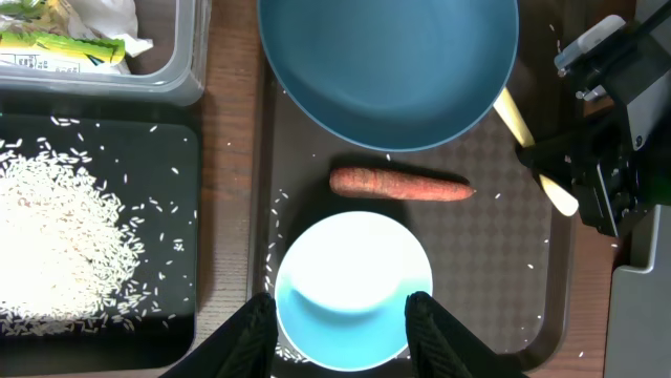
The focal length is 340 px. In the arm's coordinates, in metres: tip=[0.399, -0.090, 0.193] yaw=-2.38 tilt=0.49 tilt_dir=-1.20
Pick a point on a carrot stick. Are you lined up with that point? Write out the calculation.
Carrot stick: at (358, 183)
Where the gripper would land: (290, 228)
Offset right in the picture ≈ 0.051 m
Offset up in the picture ≈ 0.038 m
Picture right, in the arm's axes = (cos(yaw), sin(yaw)) = (cos(-2.38), sin(-2.38)) = (-0.724, -0.690)
Picture up, in the arm's axes = (-sin(yaw), cos(yaw)) = (0.690, -0.724)
Move = offset right × picture right + offset up × picture up = 0.051 × (-0.724, -0.690) + 0.038 × (0.690, -0.724) = (-0.011, -0.063) m
Goal = tip + move = (0.399, -0.090) + (-0.011, -0.063) = (0.388, -0.153) m
Length of the move = √((-0.011)² + (-0.063)²) = 0.064 m
Lined up (within 0.02 m)? 0.064 ≥ 0.02, so no
